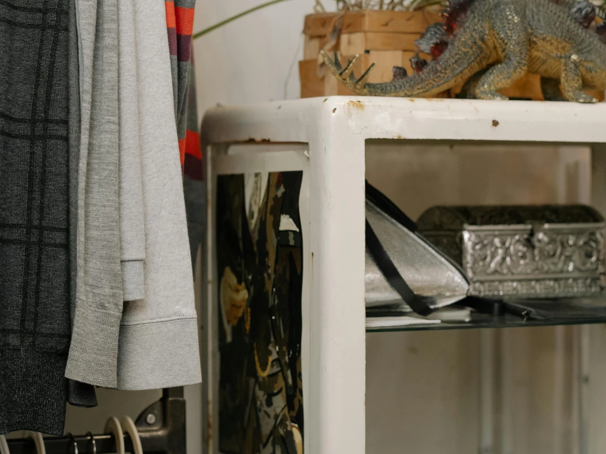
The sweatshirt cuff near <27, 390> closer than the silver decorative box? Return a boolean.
true
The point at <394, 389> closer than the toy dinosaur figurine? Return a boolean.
false
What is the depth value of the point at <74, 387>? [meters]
Looks like 1.62 metres.
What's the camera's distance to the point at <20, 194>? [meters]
It's roughly 1.60 metres from the lens.
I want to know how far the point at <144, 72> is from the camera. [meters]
1.63 metres, roughly.
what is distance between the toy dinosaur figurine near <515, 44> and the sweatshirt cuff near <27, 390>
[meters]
Close to 0.69 metres.
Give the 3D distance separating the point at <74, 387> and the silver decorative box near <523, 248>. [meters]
Close to 0.65 metres.
